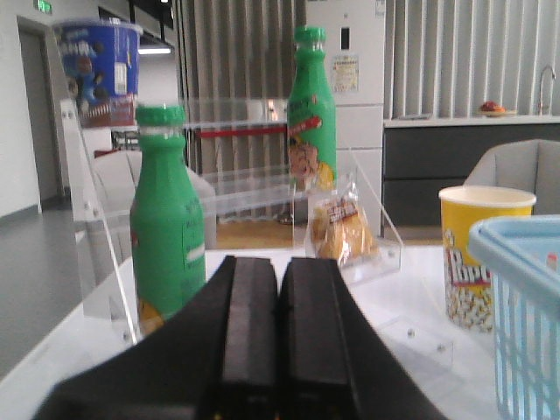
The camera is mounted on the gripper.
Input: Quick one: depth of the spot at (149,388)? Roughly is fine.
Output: ~6cm
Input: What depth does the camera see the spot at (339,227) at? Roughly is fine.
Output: ~52cm
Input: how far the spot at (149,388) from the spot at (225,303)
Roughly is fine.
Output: ~3cm
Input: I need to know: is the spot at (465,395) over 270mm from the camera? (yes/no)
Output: Yes
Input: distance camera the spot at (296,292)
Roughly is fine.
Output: ~10cm
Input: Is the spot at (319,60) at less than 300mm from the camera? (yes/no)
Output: No
